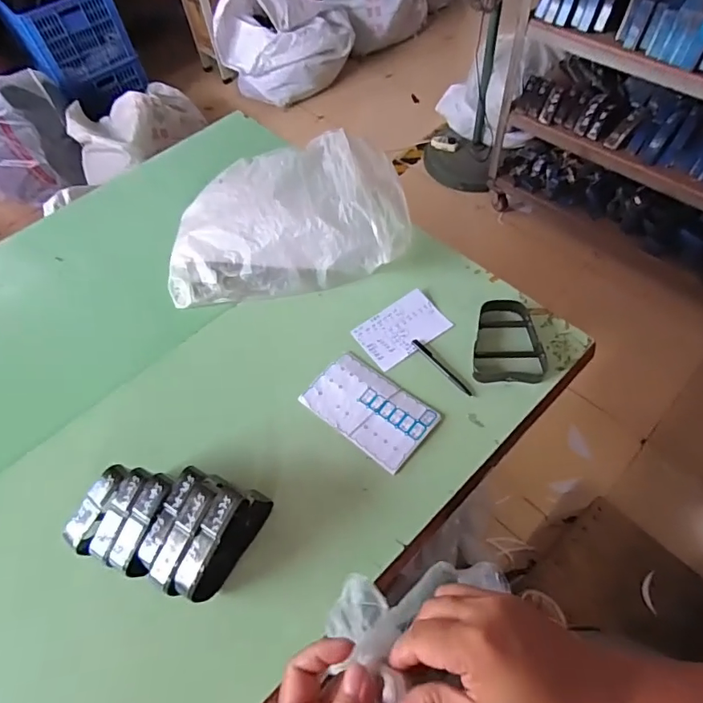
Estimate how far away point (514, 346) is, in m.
0.827
